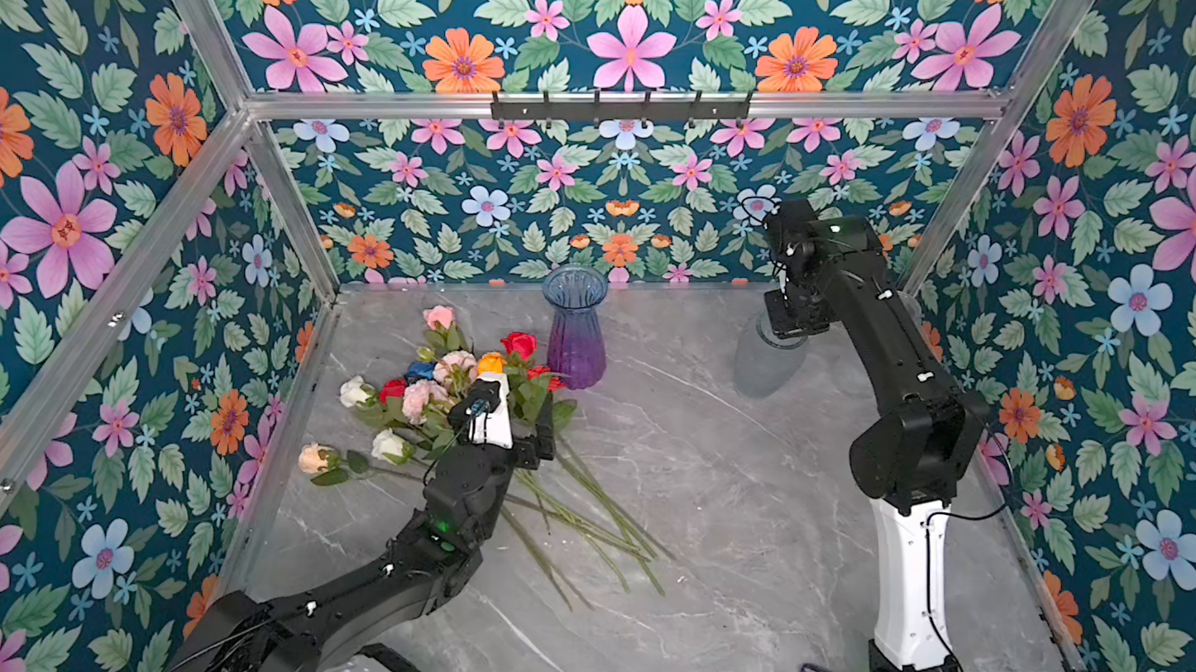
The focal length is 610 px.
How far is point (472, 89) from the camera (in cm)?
93.7
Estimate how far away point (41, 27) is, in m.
0.625
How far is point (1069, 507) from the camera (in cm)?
86.3
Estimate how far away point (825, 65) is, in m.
0.909
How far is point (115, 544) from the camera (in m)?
0.725
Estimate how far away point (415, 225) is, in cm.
114.3
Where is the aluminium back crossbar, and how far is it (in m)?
(628, 108), 0.932 m
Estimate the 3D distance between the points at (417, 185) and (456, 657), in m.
0.756
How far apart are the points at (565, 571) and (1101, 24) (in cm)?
104.3
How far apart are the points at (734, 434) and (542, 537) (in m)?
0.363
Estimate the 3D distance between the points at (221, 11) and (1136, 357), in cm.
129.9
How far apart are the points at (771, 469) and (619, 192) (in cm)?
54.5
